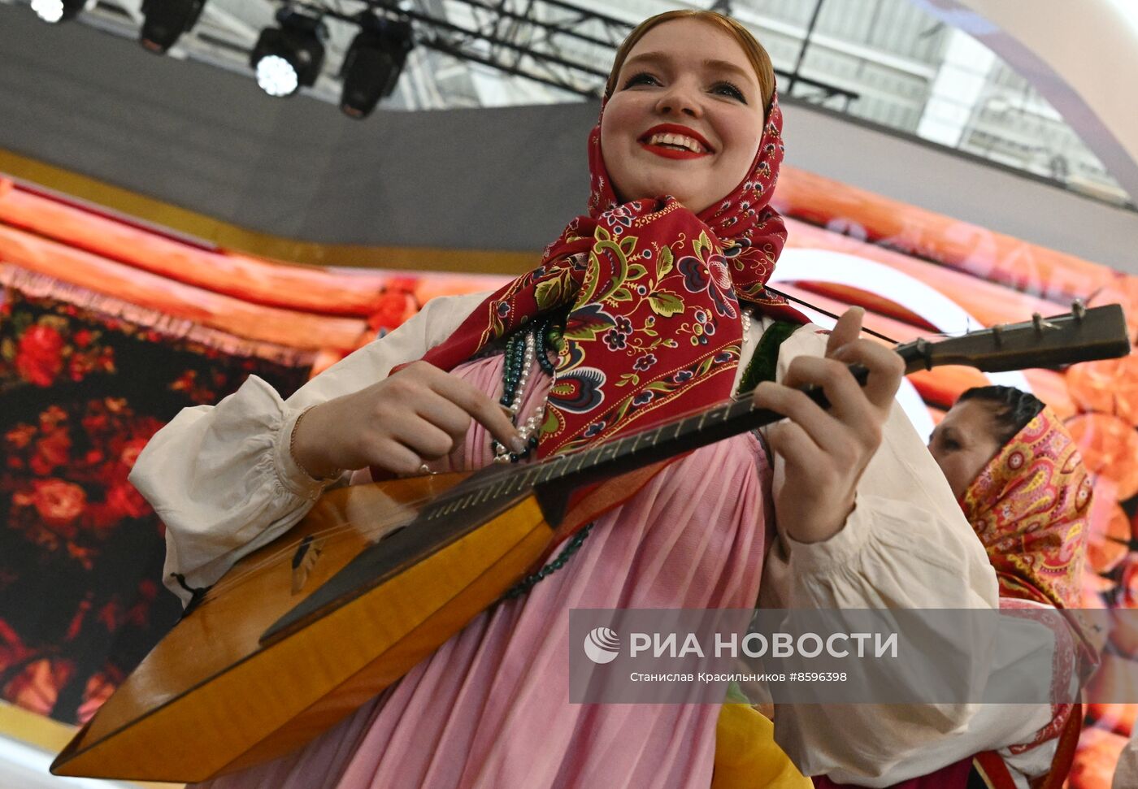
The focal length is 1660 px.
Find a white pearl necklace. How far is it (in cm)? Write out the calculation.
Position in the image: (518, 399)
Edges: (509, 461), (532, 332)
Span in the image = √((532 − 509)² + (461 − 332)²) = 131 px
Real span ≈ 8.6 cm
Distance = focal length × real span / span in the image = 1660 × 8.6 / 131 = 109.0 cm
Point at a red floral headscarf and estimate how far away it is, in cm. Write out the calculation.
Position in the image: (642, 302)
Edges: (444, 367), (782, 156)
Span in the image = √((782 − 444)² + (367 − 156)²) = 398 px
Real span ≈ 26.3 cm
Distance = focal length × real span / span in the image = 1660 × 26.3 / 398 = 109.7 cm
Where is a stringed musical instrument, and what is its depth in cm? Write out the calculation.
Position in the image: (418, 583)
Edges: (51, 765), (1118, 312)
Span in the image = √((1118 − 51)² + (765 − 312)²) = 1159 px
Real span ≈ 68.7 cm
Distance = focal length × real span / span in the image = 1660 × 68.7 / 1159 = 98.4 cm
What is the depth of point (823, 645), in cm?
99.6
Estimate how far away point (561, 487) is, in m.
0.970
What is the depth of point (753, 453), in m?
1.083
